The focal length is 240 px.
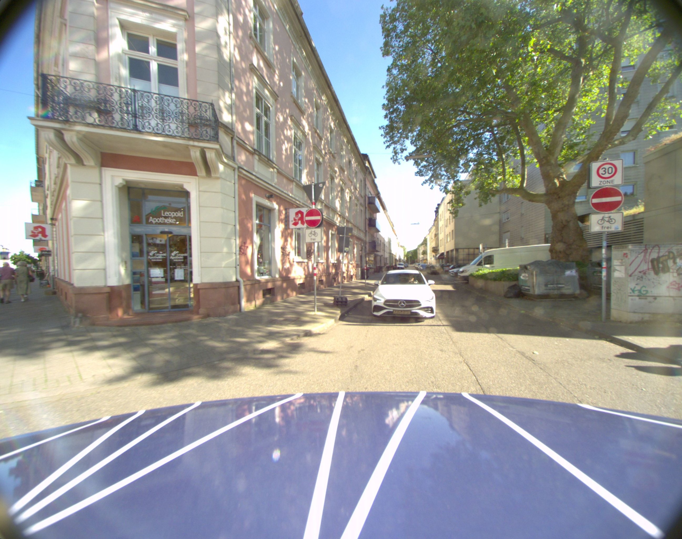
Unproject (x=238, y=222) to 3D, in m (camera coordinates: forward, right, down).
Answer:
(7.11, -3.07, -1.46)

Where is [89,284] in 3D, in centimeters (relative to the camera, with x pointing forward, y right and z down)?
(554, -585, 28)

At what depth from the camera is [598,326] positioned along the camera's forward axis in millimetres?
6805

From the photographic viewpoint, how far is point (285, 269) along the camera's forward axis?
32.2 ft

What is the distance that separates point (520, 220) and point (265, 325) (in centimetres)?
3273

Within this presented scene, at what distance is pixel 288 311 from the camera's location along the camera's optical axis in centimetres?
807

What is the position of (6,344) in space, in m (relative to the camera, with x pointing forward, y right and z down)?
(5.02, -7.05, 1.51)

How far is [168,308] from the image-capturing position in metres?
8.29

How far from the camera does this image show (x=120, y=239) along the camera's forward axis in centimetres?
614

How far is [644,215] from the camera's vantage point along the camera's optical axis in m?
13.6

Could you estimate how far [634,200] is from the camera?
21.0 m

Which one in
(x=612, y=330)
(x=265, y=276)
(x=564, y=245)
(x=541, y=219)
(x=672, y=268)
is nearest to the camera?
(x=672, y=268)

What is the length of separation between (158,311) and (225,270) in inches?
138

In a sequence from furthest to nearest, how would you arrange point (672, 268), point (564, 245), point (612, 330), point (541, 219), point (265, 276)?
point (541, 219)
point (564, 245)
point (265, 276)
point (612, 330)
point (672, 268)

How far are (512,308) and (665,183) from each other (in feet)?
38.1

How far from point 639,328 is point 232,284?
1000 centimetres

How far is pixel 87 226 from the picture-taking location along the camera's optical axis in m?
5.50

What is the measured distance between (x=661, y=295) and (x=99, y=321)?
12726 mm

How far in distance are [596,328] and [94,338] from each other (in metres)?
12.0

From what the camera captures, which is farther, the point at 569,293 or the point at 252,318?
the point at 569,293

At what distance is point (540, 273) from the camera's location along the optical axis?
9.60 metres

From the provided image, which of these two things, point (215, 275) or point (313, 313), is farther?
point (313, 313)

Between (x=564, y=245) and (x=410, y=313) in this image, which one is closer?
(x=410, y=313)
